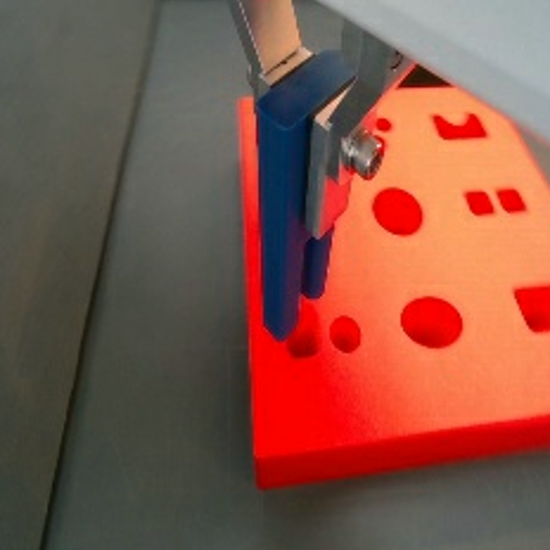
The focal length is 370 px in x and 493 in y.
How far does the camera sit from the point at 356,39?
0.097 meters

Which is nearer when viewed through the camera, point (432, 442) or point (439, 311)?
point (432, 442)

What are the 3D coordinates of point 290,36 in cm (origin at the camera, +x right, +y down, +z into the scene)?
(0.6, -6.4, 13.2)

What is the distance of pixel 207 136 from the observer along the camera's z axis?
0.372 meters

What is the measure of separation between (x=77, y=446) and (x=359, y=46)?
0.777ft

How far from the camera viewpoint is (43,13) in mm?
328

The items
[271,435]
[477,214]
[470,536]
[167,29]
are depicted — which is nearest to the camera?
[271,435]

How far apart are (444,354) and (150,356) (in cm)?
19.2

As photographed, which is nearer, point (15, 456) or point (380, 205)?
point (15, 456)

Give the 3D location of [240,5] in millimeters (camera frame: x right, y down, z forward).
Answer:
(-11, -64, 116)

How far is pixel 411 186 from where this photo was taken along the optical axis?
0.894 ft

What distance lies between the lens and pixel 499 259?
242 mm

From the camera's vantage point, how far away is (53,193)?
277 mm

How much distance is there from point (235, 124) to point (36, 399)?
25.6 centimetres

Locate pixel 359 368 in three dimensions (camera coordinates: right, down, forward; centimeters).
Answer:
(4.7, 3.9, 20.6)

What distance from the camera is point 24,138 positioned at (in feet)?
0.898

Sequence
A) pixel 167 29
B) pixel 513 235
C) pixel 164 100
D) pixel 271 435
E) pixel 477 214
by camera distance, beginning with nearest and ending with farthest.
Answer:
pixel 271 435
pixel 513 235
pixel 477 214
pixel 164 100
pixel 167 29

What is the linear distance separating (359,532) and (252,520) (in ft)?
0.203

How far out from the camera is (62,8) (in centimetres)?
34.9

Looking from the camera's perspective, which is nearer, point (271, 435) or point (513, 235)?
point (271, 435)

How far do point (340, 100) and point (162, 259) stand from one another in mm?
220

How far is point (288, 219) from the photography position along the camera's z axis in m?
0.139

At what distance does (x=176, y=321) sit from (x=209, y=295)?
0.094 ft
